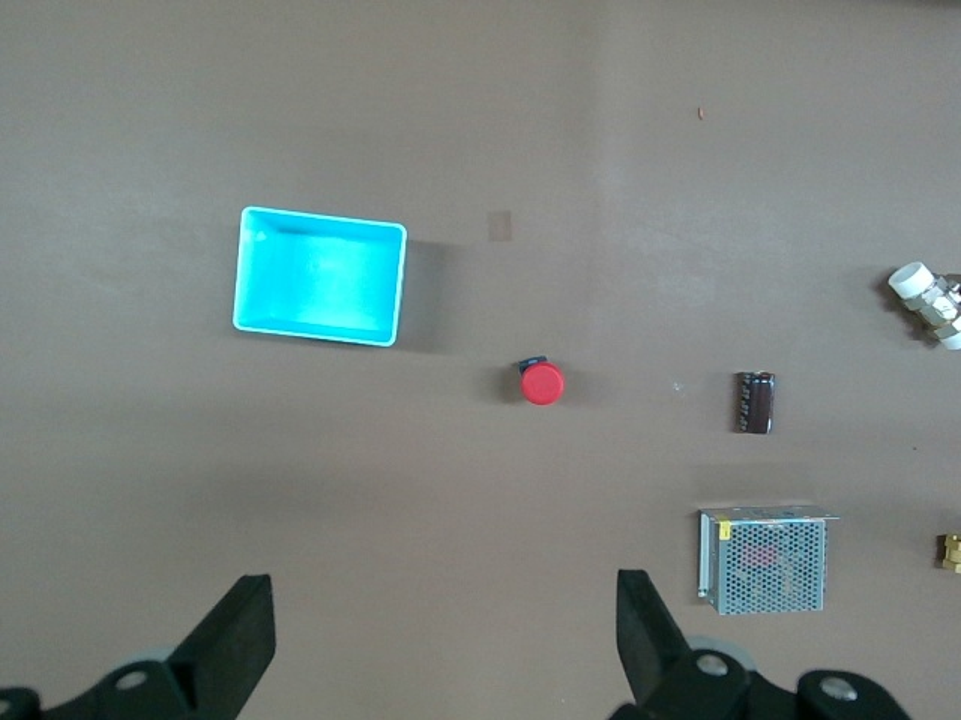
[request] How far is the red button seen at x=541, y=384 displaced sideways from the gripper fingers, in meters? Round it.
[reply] 0.06 m to the right
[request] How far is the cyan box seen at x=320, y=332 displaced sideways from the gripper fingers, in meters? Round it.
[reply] 0.14 m to the left
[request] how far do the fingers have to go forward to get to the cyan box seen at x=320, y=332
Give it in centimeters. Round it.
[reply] 39 cm
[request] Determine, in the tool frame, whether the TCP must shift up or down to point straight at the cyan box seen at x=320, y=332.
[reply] up
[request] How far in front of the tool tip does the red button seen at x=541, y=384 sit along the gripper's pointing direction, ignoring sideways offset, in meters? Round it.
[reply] 0.36 m
